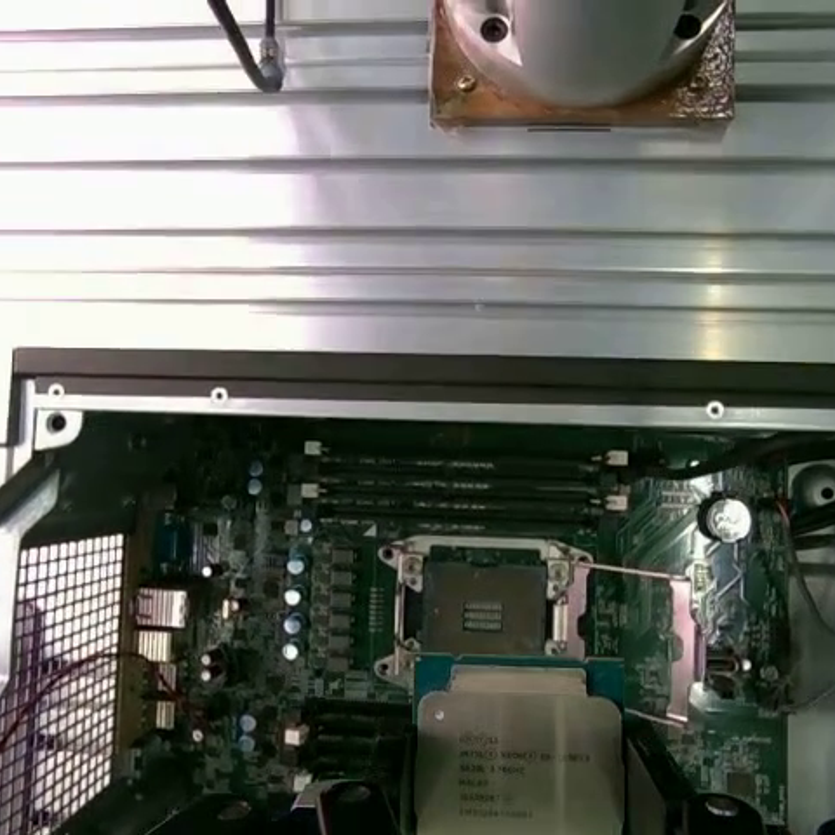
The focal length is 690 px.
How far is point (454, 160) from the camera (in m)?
0.367
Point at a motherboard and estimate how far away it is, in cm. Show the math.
Location: (336, 574)
Endpoints: (135, 603), (787, 630)
Apparent size = sqrt((787 - 135)^2 + (630 - 603)^2) = 653 px
Actual size: about 30.1 cm
Depth = focal length * actual size / apparent size = 690 * 30.1 / 653 = 31.8 cm
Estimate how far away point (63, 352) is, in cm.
19.9
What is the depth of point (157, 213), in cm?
37.7
